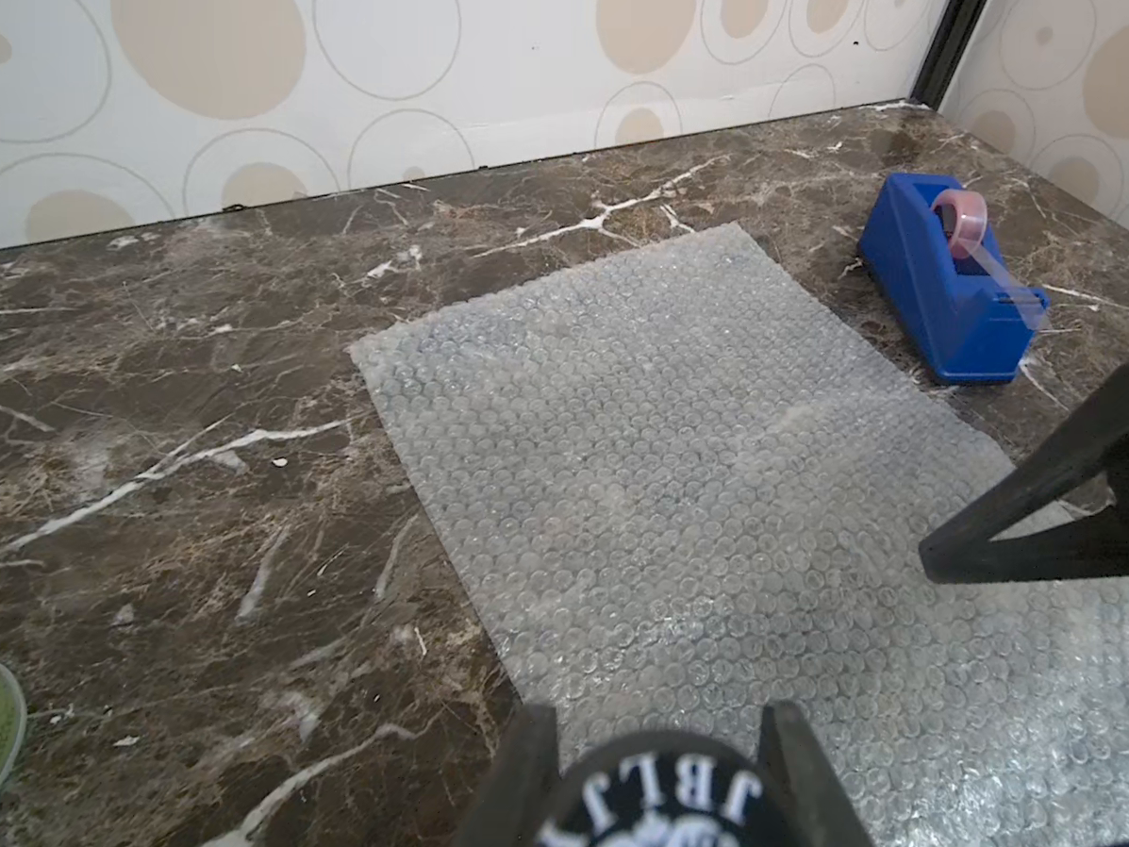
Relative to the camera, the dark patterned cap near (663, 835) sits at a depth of 2.5 in.
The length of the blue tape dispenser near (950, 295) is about 6.4 in.
